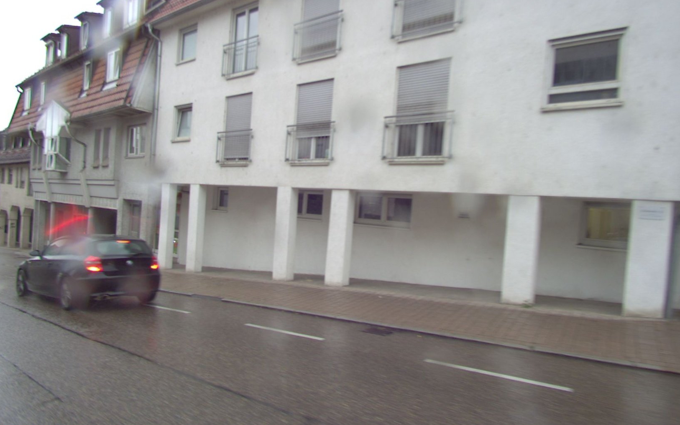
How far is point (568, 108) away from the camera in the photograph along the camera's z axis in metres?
7.68

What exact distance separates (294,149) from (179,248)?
323 inches

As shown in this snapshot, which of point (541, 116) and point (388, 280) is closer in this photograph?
point (541, 116)

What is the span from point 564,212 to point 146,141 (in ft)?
56.5

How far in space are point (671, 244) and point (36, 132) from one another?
28.2 meters

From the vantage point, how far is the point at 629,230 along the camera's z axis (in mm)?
8734

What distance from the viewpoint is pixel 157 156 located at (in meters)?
15.7

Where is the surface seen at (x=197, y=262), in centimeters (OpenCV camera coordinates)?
(-497, 170, 1420)

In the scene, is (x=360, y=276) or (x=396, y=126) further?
(x=360, y=276)

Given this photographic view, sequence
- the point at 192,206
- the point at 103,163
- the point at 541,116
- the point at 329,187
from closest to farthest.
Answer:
1. the point at 541,116
2. the point at 329,187
3. the point at 192,206
4. the point at 103,163

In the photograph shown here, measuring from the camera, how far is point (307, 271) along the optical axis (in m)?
13.2

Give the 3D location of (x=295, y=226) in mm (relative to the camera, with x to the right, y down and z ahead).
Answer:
(-1289, 371, 11732)

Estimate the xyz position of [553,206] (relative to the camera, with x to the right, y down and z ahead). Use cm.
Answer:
(448, -13, 910)

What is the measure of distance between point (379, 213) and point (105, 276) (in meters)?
7.20

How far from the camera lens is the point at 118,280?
6832mm

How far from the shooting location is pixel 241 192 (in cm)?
1513

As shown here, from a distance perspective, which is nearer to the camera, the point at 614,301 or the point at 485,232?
the point at 614,301

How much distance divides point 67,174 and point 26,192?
39.4 feet

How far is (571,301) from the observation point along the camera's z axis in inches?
348

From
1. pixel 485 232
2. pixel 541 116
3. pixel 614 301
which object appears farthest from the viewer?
pixel 485 232

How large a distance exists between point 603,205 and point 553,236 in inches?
42.3

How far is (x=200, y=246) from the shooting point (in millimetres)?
14289

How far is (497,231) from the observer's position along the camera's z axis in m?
9.88
